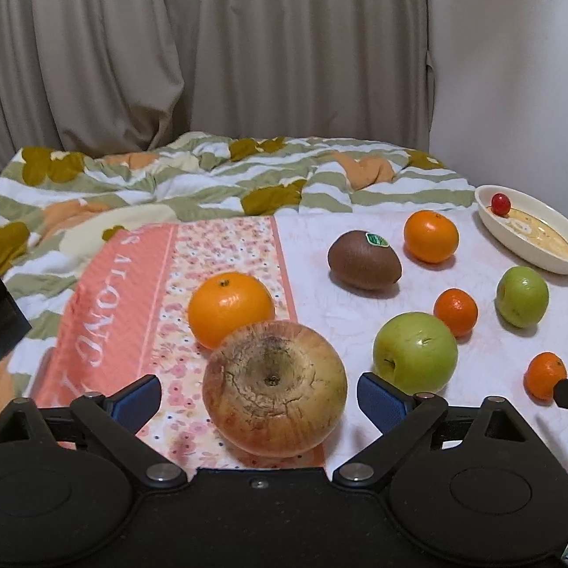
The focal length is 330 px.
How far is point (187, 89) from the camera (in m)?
1.134
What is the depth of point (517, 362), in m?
0.201
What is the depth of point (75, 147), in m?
1.128
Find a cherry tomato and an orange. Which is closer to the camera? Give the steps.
Cherry tomato: pixel (500, 202), depth ≈ 35.9 cm
Orange: pixel (230, 301), depth ≈ 20.4 cm
Compare the depths: 20.4 < 35.9
Closer to the camera: orange
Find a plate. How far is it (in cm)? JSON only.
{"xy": [507, 236], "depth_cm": 29.2}
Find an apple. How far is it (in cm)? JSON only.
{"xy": [415, 349], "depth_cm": 16.8}
